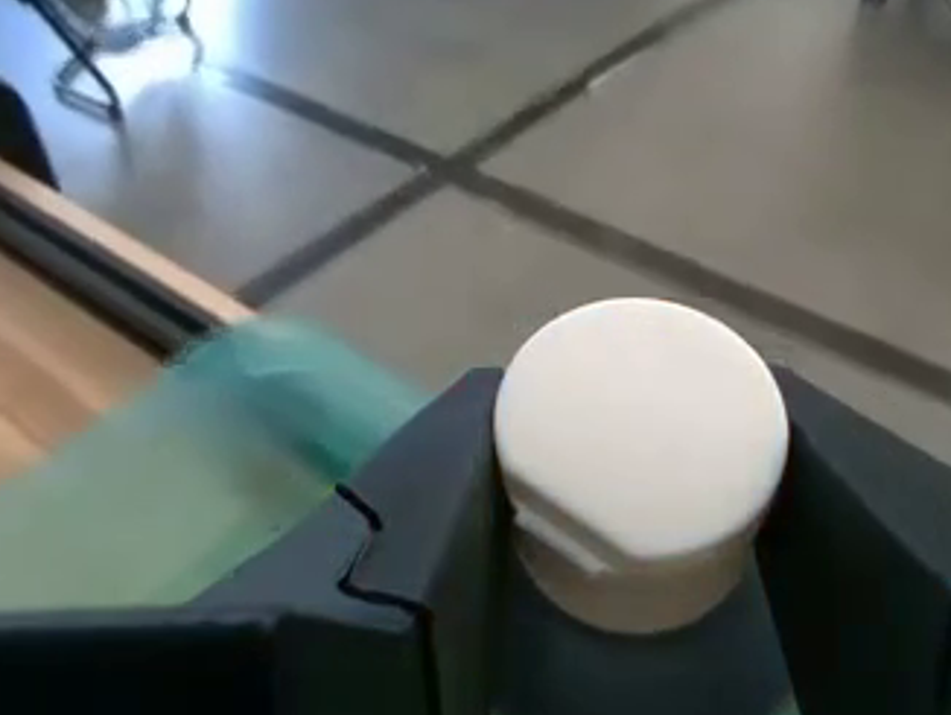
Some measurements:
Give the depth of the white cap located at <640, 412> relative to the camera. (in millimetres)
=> 84
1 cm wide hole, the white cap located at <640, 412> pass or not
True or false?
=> False
